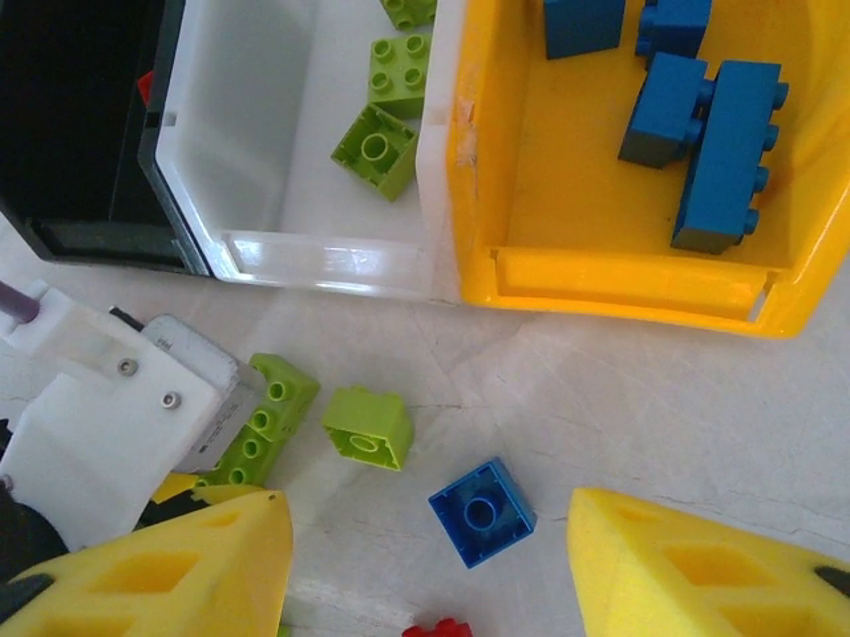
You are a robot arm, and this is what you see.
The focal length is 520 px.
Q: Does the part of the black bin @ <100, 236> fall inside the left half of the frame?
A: yes
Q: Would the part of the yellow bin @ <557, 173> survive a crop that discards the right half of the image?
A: no
